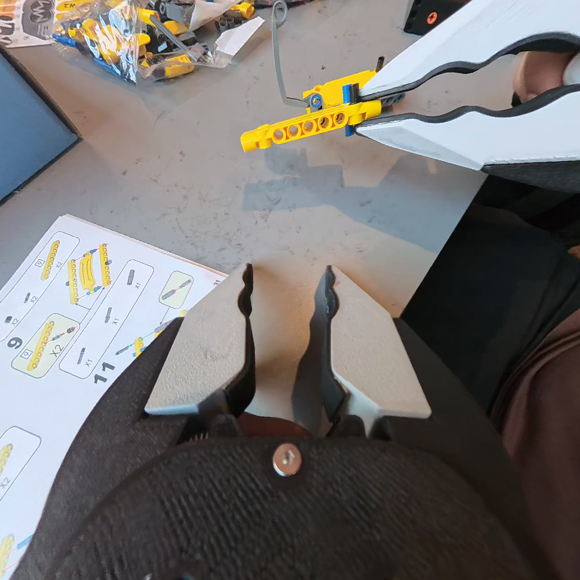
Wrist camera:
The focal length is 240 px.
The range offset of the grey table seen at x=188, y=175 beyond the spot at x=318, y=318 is 28 mm.
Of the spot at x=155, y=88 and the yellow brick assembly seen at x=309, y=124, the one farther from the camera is the spot at x=155, y=88.
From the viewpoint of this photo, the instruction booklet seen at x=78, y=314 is 143 mm away.
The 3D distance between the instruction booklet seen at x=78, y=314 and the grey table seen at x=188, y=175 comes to 114 mm.
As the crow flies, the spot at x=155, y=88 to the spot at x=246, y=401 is 253 mm.
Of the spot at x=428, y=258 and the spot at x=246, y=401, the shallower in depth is the spot at x=246, y=401.
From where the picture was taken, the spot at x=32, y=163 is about 165 mm away.
